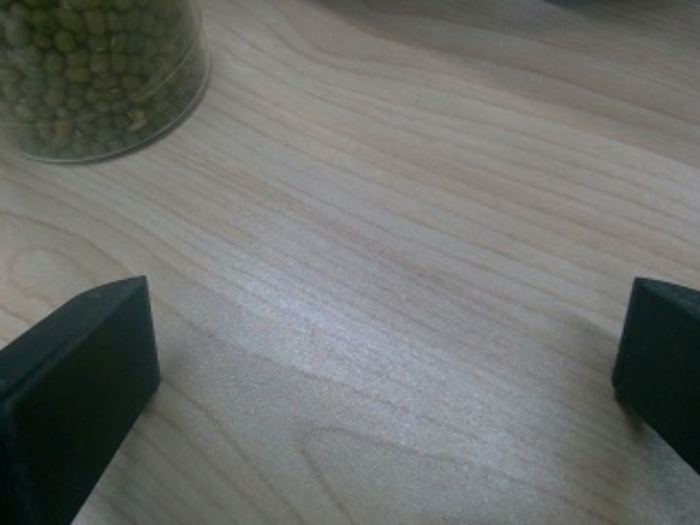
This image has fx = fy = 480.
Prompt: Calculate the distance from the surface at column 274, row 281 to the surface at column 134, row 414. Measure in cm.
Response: 3.7 cm.

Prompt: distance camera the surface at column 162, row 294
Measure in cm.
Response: 9.7 cm.

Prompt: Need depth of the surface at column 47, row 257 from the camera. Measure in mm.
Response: 101 mm.

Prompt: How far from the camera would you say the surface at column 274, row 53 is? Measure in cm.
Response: 12.9 cm.

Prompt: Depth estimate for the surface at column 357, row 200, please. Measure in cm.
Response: 10.7 cm.

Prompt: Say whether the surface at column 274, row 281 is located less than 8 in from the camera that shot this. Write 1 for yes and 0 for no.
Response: 1

